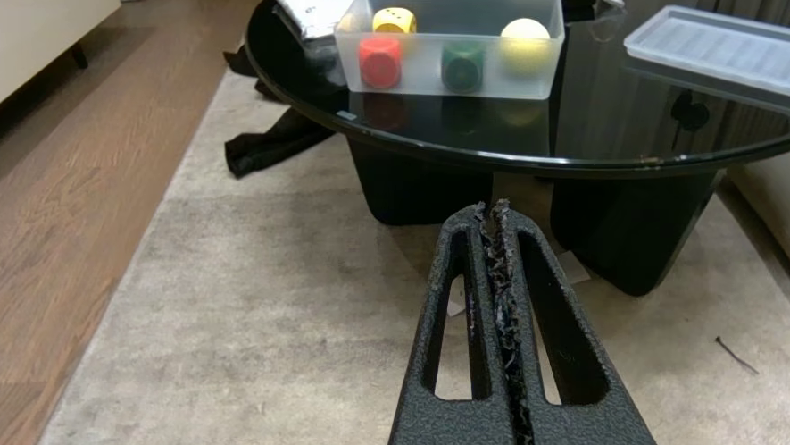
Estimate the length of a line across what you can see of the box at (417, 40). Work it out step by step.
True span ≈ 24.8 cm
Endpoints: (335, 38), (561, 44)
Span in the image = √((561 - 335)² + (44 - 38)²) = 226 px
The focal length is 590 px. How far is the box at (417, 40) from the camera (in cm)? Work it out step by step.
Distance = focal length × true span / span in the image = 590 × 24.8 / 226 = 64.7 cm
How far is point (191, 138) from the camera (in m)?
1.439
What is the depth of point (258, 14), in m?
0.902
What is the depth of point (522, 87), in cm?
66.6
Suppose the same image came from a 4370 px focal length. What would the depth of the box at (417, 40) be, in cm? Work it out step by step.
Distance = focal length × true span / span in the image = 4370 × 24.8 / 226 = 479.5 cm
